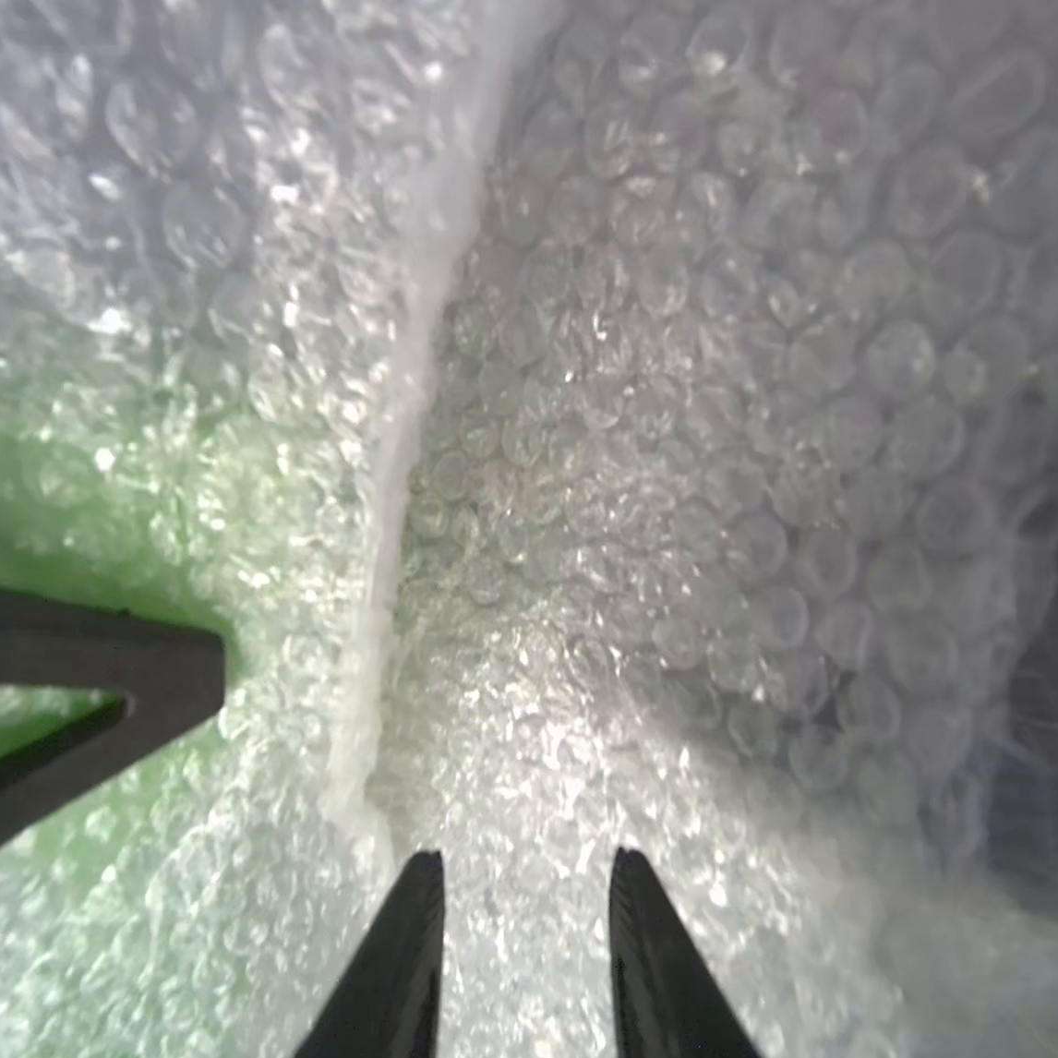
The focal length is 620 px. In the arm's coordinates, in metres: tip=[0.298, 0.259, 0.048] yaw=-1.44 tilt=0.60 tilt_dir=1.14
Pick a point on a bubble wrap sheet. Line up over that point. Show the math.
Bubble wrap sheet: at (87, 247)
Where the gripper would land: (613, 780)
Offset right in the image ≈ -0.049 m
Offset up in the image ≈ 0.087 m
Image right, in the arm's axes = (cos(yaw), sin(yaw)) = (cos(-1.44), sin(-1.44)) = (0.130, -0.991)
Image up, in the arm's axes = (-sin(yaw), cos(yaw)) = (0.991, 0.130)
Move = offset right × image right + offset up × image up = -0.049 × (0.130, -0.991) + 0.087 × (0.991, 0.130) = (0.080, 0.060) m
Goal = tip + move = (0.298, 0.259) + (0.080, 0.060) = (0.378, 0.319) m
Distance to move = √(0.080² + 0.060²) = 0.100 m
Lined up before moving (within 0.02 m)? 0.100 ≥ 0.02, so no
